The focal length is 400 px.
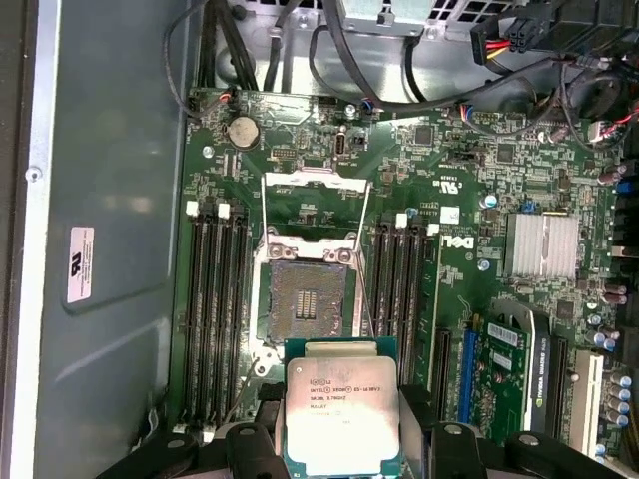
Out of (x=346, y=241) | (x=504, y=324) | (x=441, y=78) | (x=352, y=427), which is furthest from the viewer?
(x=441, y=78)

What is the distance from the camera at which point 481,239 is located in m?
0.274

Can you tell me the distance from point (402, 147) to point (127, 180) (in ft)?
0.574

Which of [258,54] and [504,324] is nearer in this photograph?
[504,324]

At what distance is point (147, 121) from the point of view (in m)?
0.215

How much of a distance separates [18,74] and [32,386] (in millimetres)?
97

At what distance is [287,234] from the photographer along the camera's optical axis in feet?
0.892

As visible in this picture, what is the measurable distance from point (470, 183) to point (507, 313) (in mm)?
94

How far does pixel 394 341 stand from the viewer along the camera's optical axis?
0.513 feet

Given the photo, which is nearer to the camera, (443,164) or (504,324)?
(504,324)

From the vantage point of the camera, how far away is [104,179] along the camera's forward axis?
0.574 ft

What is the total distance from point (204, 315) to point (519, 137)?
0.251 m

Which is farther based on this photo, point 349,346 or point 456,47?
point 456,47

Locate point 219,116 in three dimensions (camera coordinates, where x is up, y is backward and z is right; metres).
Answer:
(0.088, -0.269, -0.069)

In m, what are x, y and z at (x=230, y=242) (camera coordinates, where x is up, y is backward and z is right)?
(0.001, -0.268, -0.060)

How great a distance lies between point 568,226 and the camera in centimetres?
26.5

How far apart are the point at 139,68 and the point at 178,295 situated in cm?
14.3

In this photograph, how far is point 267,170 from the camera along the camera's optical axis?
0.270 meters

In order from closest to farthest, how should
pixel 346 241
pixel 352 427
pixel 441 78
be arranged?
1. pixel 352 427
2. pixel 346 241
3. pixel 441 78

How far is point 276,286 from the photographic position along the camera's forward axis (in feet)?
0.882

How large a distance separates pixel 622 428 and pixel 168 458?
1.061ft

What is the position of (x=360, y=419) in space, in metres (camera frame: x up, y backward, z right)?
(-0.065, -0.145, 0.015)

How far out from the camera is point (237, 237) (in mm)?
269
